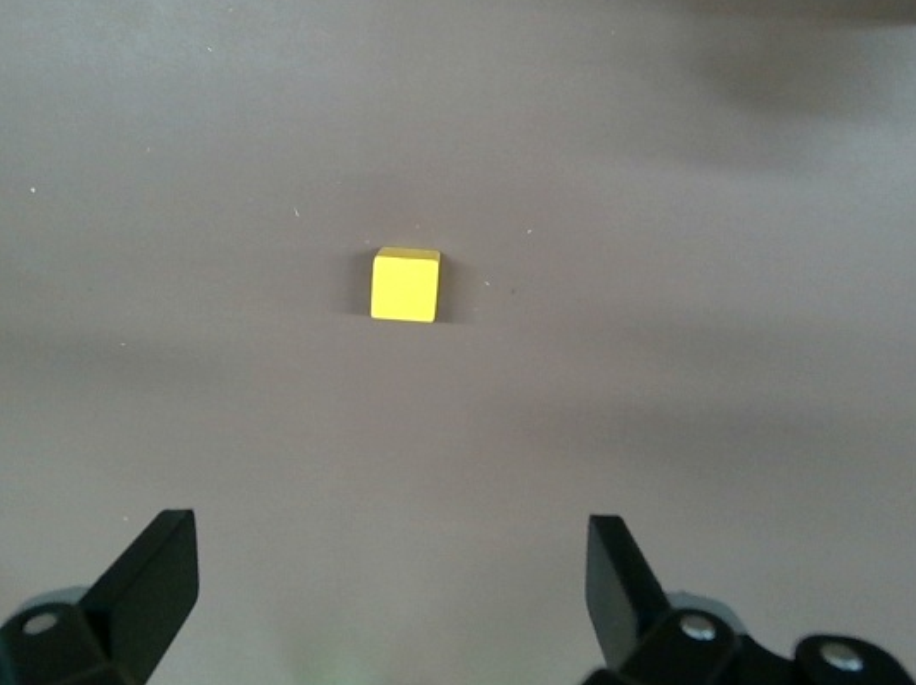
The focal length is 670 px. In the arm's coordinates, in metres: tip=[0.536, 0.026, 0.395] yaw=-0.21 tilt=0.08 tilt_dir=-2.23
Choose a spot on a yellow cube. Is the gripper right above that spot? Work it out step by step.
Yellow cube: pixel (408, 287)
Spot straight below the gripper: (439, 281)
Gap right in the picture: about -0.025 m
Gap up in the picture: about -0.004 m
Picture right, in the arm's axes = (cos(yaw), sin(yaw)) = (cos(-0.21), sin(-0.21)) = (0.978, -0.208)
Picture up, in the arm's axes = (-sin(yaw), cos(yaw)) = (0.208, 0.978)
Move = gap right * picture right + gap up * picture up = -0.025 * (0.978, -0.208) + (-0.004) * (0.208, 0.978) = (-0.025, 0.001) m
Goal = tip + move = (0.536, 0.026) + (-0.025, 0.001) = (0.511, 0.027) m
Length of the move = sqrt((-0.025)^2 + 0.001^2) = 0.025 m
Lined up (within 0.02 m)? 0.025 >= 0.02, so no
